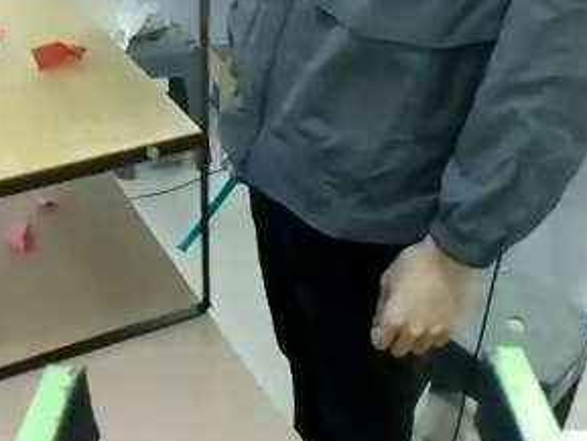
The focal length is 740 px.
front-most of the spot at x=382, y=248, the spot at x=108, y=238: the spot at x=108, y=238
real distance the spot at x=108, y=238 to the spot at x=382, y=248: 0.278 metres
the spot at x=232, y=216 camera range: 2.227 metres
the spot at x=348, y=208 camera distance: 0.684 metres
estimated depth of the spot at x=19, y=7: 0.656 metres
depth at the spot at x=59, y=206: 0.672 metres
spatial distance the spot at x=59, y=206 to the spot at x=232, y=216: 1.556 metres
